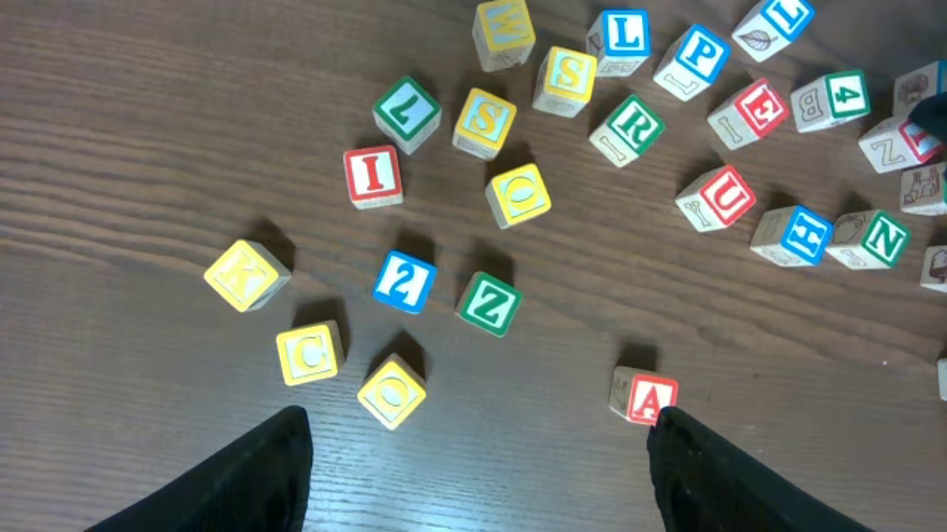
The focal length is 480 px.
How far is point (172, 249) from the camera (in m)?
0.291
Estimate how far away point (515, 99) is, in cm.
31.9
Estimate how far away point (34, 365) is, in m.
0.280
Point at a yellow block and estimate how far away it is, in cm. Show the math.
Location: (570, 67)
Edge pixels: (546, 68), (593, 80)
Span in pixels = √((593 - 546)² + (80 - 68)²) = 49 px
Physical span ≈ 3.0 cm
Distance from the camera = focal length · physical span / span in pixels = 480 · 3.0 / 49 = 29.4 cm
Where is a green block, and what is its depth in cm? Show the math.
Location: (491, 300)
Edge pixels: (464, 291), (513, 316)
Span in pixels = √((513 - 464)² + (316 - 291)²) = 55 px
Physical span ≈ 3.2 cm
Distance from the camera = focal length · physical span / span in pixels = 480 · 3.2 / 55 = 27.9 cm
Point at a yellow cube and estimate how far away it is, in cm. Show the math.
Location: (392, 393)
Edge pixels: (372, 412), (414, 370)
Span in pixels = √((414 - 372)² + (412 - 370)²) = 59 px
Physical span ≈ 3.3 cm
Distance from the camera = focal length · physical span / span in pixels = 480 · 3.3 / 59 = 26.8 cm
